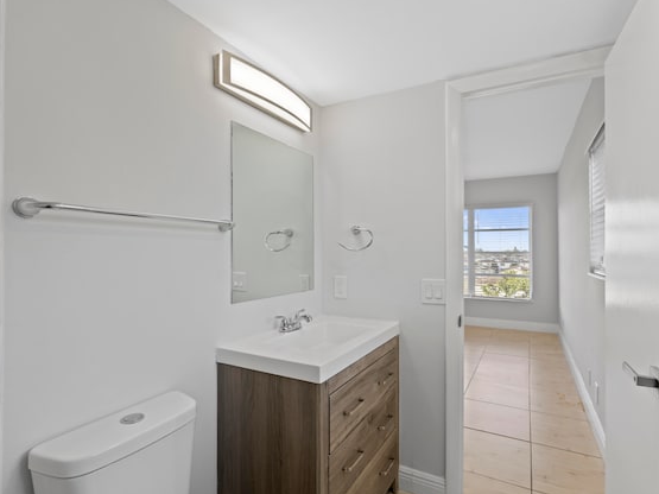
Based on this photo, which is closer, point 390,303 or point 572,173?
point 390,303

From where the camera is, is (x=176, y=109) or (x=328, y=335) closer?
(x=176, y=109)

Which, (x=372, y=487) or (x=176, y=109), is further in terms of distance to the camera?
(x=372, y=487)

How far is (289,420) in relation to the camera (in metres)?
1.33

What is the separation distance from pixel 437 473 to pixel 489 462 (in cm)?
46

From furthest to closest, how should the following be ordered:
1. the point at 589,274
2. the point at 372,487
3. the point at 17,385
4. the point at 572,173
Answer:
the point at 572,173, the point at 589,274, the point at 372,487, the point at 17,385

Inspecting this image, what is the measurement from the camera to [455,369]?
71.3 inches

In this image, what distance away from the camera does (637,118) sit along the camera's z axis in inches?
42.6

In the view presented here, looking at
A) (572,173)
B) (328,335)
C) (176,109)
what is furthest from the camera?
(572,173)

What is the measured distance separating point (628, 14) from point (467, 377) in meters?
3.08

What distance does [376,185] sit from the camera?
6.73ft

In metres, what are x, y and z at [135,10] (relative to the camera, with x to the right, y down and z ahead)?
(-0.66, -0.82, 1.24)

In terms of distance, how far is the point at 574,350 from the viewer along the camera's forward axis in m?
3.40

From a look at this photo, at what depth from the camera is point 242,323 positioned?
1.65 m

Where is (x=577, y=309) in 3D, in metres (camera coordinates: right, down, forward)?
(2.38, 0.60, 3.22)

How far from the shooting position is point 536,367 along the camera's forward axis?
363 centimetres

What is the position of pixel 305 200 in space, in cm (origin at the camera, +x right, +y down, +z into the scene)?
(-14, -28, 212)

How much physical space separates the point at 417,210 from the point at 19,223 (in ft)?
5.35

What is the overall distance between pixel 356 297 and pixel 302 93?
1.26m

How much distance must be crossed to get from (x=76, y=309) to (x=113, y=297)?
0.11 m

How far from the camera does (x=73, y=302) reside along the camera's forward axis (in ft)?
3.49

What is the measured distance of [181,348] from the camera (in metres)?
1.37

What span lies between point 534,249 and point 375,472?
470cm
